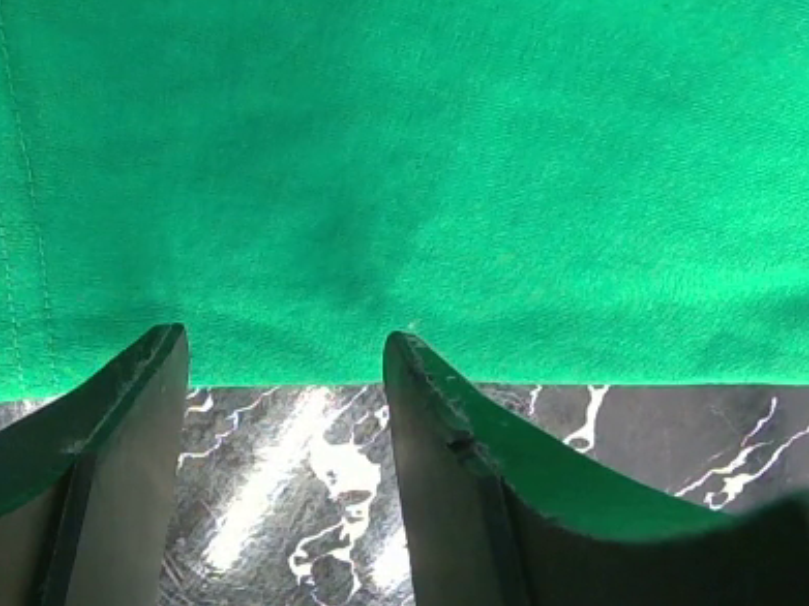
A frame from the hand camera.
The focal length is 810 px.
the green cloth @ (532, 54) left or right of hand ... right
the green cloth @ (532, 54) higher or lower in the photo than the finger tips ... higher
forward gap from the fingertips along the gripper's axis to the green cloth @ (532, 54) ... 1.2 inches
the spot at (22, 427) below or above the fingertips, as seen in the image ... below
